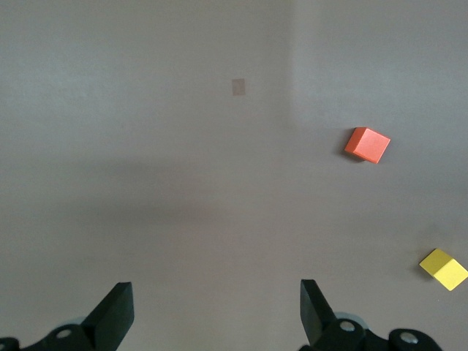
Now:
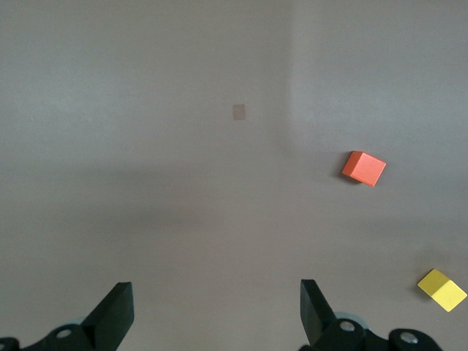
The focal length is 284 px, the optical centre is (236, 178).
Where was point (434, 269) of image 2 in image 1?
[437, 248]
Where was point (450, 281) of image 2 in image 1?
[452, 260]
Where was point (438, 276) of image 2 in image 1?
[441, 255]
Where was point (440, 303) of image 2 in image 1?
[442, 282]
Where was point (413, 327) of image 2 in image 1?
[414, 306]
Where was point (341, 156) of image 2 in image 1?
[344, 132]
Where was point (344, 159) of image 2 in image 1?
[347, 136]
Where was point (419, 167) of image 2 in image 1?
[424, 144]
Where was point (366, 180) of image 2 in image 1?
[370, 157]
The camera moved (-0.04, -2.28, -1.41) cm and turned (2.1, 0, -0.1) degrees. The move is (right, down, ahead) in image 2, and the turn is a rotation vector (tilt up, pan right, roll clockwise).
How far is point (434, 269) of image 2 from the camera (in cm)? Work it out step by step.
Same point in image 1: (437, 248)
Lens distortion: small
With the camera's turn undone = (437, 248) rotated by (-2.1, 0, 0.1) degrees = (439, 260)
Parallax in y = 260 - 269 = -9 px, too small to triangulate
Depth ≈ 58.3 cm
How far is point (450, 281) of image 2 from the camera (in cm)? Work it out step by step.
Same point in image 1: (452, 260)
Lens distortion: small
With the camera's turn undone = (452, 260) rotated by (-2.1, 0, 0.1) degrees = (454, 272)
Parallax in y = 272 - 281 = -9 px, too small to triangulate
Depth ≈ 54.0 cm
